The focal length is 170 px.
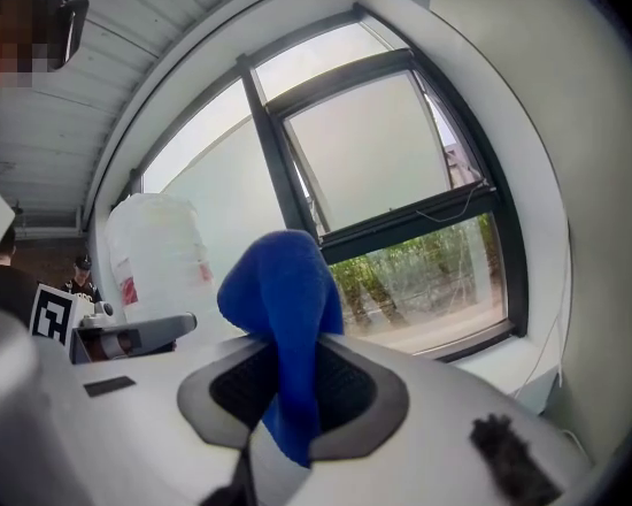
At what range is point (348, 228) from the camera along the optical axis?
71.5cm

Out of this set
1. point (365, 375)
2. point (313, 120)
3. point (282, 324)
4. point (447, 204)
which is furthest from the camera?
point (313, 120)

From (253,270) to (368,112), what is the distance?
1014mm

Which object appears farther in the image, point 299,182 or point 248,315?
point 299,182

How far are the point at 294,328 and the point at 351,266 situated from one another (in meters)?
0.803

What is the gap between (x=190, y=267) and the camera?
0.363m

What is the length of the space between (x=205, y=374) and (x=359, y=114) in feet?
3.486

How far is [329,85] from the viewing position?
67.2cm

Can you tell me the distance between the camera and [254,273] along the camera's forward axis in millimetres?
103

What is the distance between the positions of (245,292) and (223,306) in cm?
2.2

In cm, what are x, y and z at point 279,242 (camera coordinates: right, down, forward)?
(-2.2, -0.7, 10.5)

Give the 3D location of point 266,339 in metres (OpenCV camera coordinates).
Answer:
(-0.027, 0.048, 0.088)

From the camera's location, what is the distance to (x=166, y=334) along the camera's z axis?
0.140 meters

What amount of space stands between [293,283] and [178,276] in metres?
0.392

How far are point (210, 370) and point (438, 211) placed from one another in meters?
0.802

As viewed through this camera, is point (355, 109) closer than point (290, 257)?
No

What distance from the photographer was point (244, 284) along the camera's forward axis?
0.340 feet

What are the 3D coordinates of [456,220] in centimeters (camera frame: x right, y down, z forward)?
(57.9, -12.7, 60.8)

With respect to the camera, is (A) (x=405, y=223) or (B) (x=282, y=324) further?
(A) (x=405, y=223)

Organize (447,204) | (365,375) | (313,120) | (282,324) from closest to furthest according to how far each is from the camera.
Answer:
(365,375), (282,324), (447,204), (313,120)

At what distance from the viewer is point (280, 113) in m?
0.760

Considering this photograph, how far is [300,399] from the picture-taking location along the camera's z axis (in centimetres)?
8.4

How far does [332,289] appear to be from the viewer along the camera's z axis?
10.9 cm
